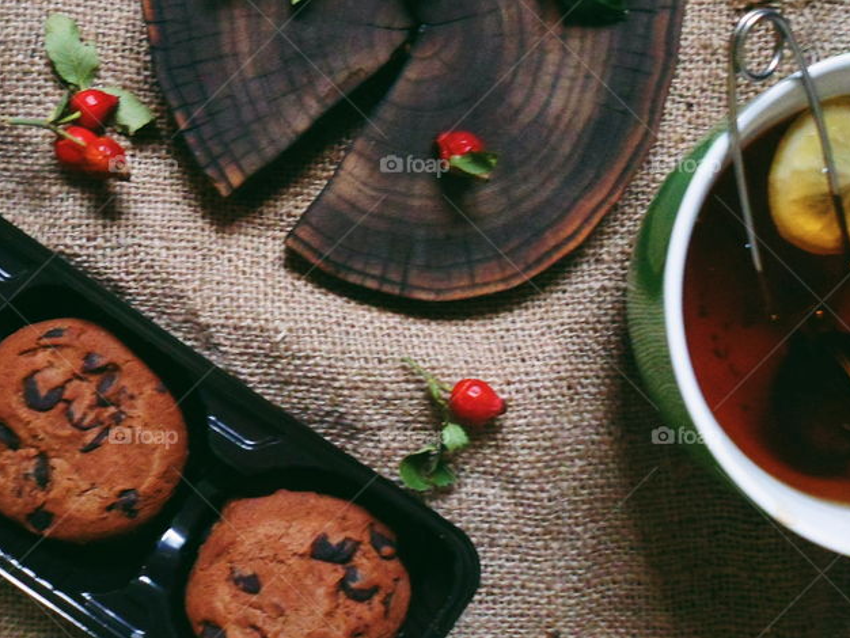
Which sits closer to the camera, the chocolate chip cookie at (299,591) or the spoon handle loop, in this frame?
The spoon handle loop
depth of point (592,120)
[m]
0.440 m
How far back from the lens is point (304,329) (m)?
0.455 m
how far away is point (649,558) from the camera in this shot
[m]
0.456 m
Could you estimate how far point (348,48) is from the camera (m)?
0.439 m
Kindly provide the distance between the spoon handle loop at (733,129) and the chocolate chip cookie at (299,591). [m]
0.169 m
